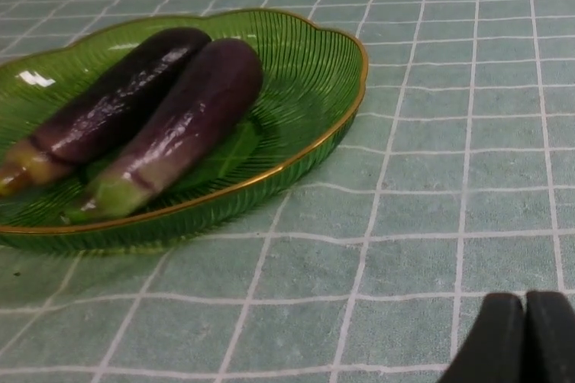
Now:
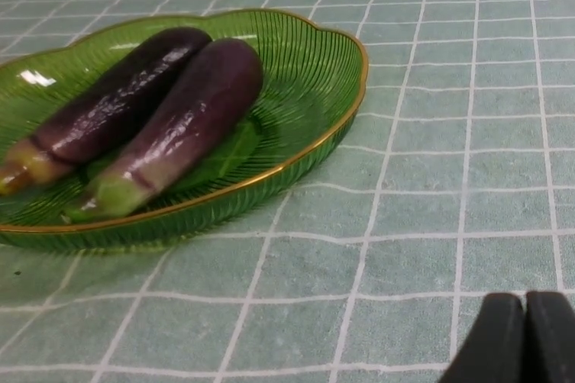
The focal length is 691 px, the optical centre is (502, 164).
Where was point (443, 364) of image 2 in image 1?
[443, 365]
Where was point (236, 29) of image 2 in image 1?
[235, 29]
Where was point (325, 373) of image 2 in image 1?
[326, 374]
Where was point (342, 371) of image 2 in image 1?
[342, 373]
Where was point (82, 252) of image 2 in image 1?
[82, 254]
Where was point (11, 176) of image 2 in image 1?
[10, 177]
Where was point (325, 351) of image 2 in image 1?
[326, 352]
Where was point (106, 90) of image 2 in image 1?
[105, 90]
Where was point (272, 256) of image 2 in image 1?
[272, 257]
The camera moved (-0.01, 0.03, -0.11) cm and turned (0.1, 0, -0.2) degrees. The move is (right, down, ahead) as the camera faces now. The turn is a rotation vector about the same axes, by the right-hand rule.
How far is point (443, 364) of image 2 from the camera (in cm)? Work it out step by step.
Same point in image 1: (443, 365)
Lens distortion: small
Corrected for the turn = (443, 365) rotated by (-0.1, 0, 0.2) degrees = (442, 366)
Parallax in y = 366 - 364 = 2 px, too small to triangulate
Estimated depth: about 28.4 cm
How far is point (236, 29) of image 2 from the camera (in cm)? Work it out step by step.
Same point in image 1: (235, 29)
Lens distortion: small
Corrected for the turn = (235, 29) rotated by (-0.1, 0, 0.2) degrees = (236, 29)
Parallax in x = 236 - 236 = 0 px, too small to triangulate
Estimated depth: about 49.6 cm
